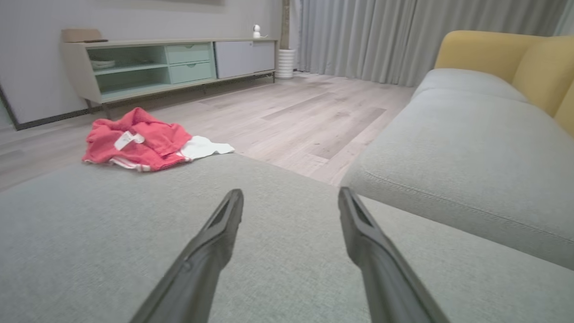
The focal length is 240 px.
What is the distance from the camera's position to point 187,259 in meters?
0.069

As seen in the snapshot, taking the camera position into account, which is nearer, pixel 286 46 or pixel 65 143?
pixel 65 143

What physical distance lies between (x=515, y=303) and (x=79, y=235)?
45.6 centimetres

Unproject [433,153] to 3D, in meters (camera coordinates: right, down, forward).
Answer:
(0.323, -0.018, 0.522)

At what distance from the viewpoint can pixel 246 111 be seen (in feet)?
6.461

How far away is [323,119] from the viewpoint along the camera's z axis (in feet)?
6.057

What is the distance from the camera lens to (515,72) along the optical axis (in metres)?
1.908

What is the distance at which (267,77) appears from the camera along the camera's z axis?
130.58 inches

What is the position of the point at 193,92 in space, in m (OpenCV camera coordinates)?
(-0.953, -0.702, 2.468)

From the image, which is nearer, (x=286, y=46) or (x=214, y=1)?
(x=214, y=1)

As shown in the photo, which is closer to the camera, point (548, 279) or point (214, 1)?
point (548, 279)

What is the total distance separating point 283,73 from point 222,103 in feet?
4.557

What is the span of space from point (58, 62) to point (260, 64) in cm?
176.5

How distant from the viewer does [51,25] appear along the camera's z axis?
1512 millimetres

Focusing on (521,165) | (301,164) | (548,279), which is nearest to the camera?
(548,279)

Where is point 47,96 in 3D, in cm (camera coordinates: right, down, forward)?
(-165.6, -44.9, 160.0)

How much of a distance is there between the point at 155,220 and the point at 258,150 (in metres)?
1.052

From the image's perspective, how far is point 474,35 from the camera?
208.9 centimetres

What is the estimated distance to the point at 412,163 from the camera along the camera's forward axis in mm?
493

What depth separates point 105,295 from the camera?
0.198 m

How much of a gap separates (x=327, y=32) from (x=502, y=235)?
12.362 feet

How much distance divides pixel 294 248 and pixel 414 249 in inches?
5.30

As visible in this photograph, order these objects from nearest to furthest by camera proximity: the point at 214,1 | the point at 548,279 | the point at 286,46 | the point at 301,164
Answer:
the point at 548,279 → the point at 301,164 → the point at 214,1 → the point at 286,46
